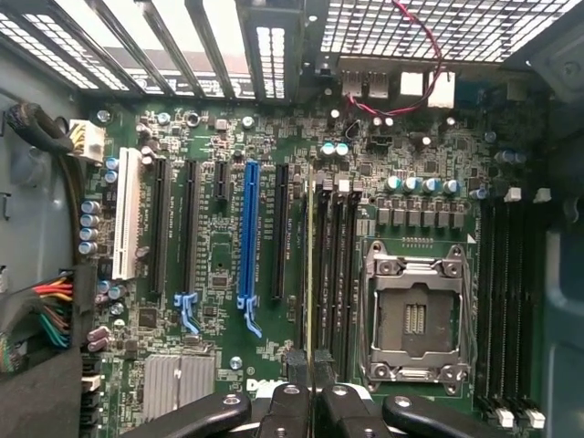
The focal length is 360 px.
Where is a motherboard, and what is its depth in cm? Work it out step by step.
Location: (256, 234)
Opposite edges: (98, 271), (484, 261)
Size in pixels = sqrt((484 - 98)^2 + (271 - 261)^2) = 386 px
True size: about 26.5 cm
Distance from the camera = focal length * true size / size in pixels = 360 * 26.5 / 386 = 24.7 cm
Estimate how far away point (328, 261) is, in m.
0.25
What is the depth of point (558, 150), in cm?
24.1
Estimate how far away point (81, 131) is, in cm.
22.3
